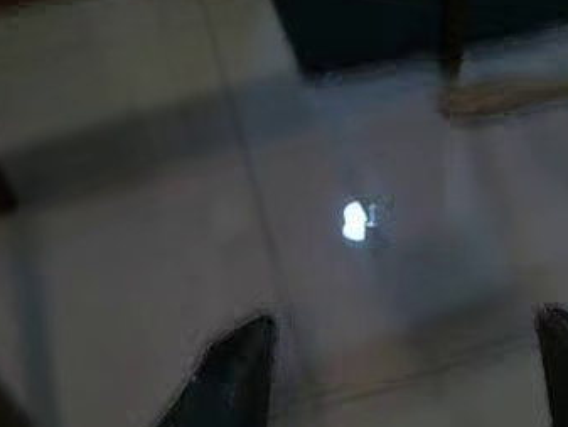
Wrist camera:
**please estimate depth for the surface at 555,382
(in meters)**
0.100 meters

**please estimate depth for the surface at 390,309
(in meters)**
0.942 meters

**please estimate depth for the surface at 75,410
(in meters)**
0.886 meters

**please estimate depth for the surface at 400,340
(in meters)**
0.901 meters

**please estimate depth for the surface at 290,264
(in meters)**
1.038 meters

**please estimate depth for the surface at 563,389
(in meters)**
0.096 meters

